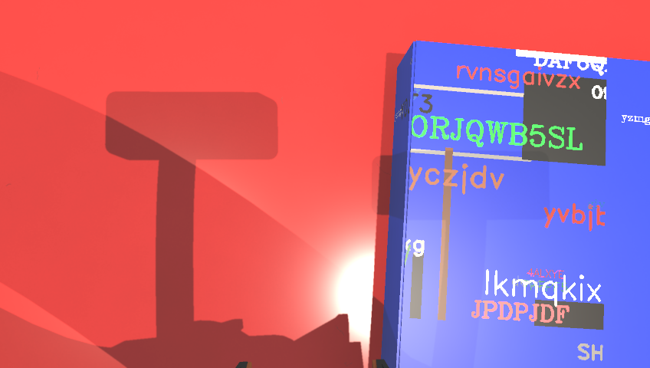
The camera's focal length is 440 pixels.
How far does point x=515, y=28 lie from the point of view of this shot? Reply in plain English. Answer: In camera coordinates, point x=515, y=28 has a depth of 8.6 inches.
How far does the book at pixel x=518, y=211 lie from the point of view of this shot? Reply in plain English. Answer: In camera coordinates, the book at pixel x=518, y=211 has a depth of 7.0 inches.
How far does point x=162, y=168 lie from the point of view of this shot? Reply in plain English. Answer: In camera coordinates, point x=162, y=168 has a depth of 8.0 inches.
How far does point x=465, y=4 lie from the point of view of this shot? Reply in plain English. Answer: In camera coordinates, point x=465, y=4 has a depth of 8.5 inches.
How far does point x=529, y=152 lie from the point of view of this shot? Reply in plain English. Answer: In camera coordinates, point x=529, y=152 has a depth of 7.1 inches.
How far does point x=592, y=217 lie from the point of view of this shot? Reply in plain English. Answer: In camera coordinates, point x=592, y=217 has a depth of 7.0 inches.
